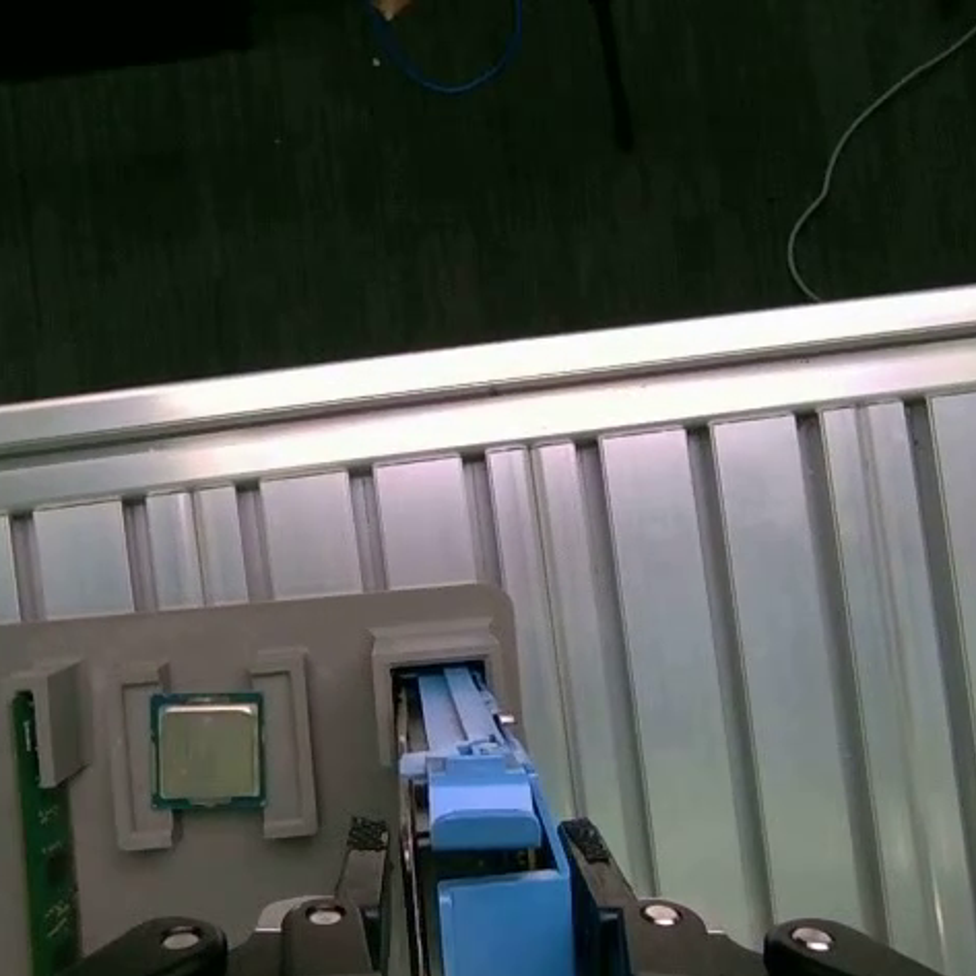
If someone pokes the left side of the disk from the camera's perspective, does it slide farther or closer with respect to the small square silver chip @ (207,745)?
farther

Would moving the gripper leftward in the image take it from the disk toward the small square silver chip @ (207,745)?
yes

